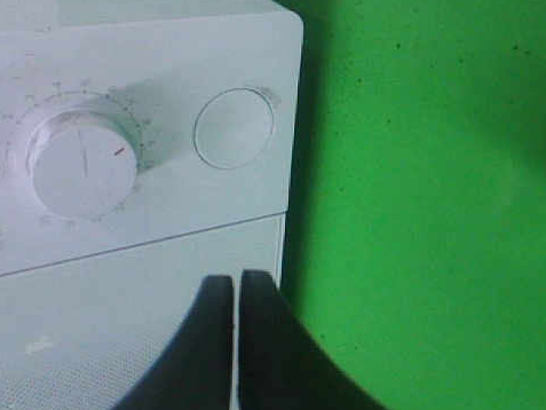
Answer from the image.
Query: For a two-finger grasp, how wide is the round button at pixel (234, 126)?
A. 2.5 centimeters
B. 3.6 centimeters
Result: B. 3.6 centimeters
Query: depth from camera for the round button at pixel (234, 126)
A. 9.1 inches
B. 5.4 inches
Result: A. 9.1 inches
